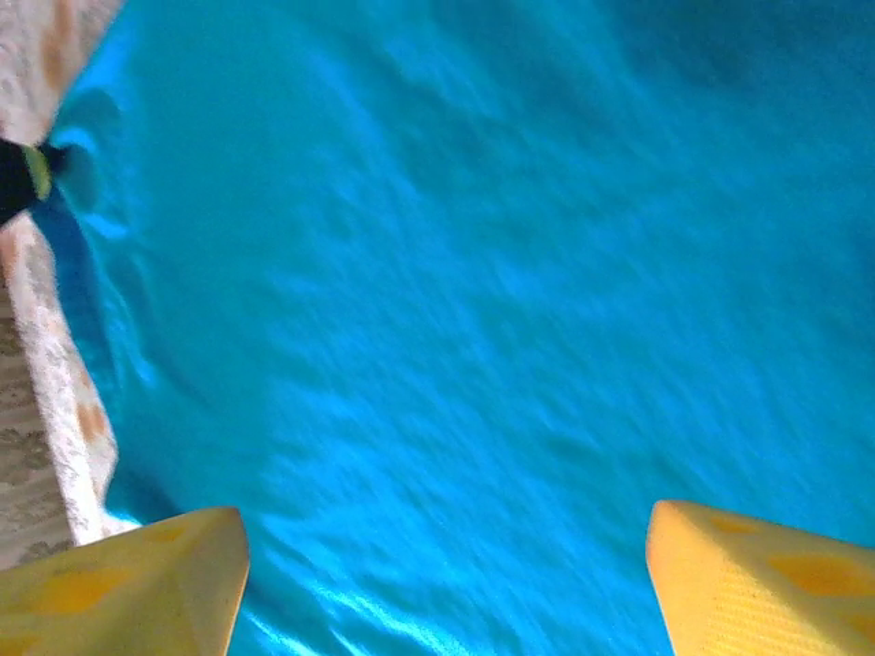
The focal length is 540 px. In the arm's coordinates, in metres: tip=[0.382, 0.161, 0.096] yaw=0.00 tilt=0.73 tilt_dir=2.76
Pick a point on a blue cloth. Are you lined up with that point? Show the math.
Blue cloth: at (439, 286)
Going straight down, the gripper lands at: (622, 409)
Error right in the picture ≈ -0.067 m
Error up in the picture ≈ 0.032 m
Picture right, in the arm's axes = (cos(yaw), sin(yaw)) = (cos(0.00), sin(0.00)) = (1.000, 0.000)
Picture up, in the arm's axes = (-sin(yaw), cos(yaw)) = (0.000, 1.000)
Move = error right × picture right + error up × picture up = -0.067 × (1.000, 0.000) + 0.032 × (0.000, 1.000) = (-0.067, 0.032) m
Goal = tip + move = (0.382, 0.161) + (-0.067, 0.032) = (0.315, 0.193) m
Distance to move = √((-0.067)² + 0.032²) = 0.074 m
Lined up (within 0.02 m)? 0.074 ≥ 0.02, so no
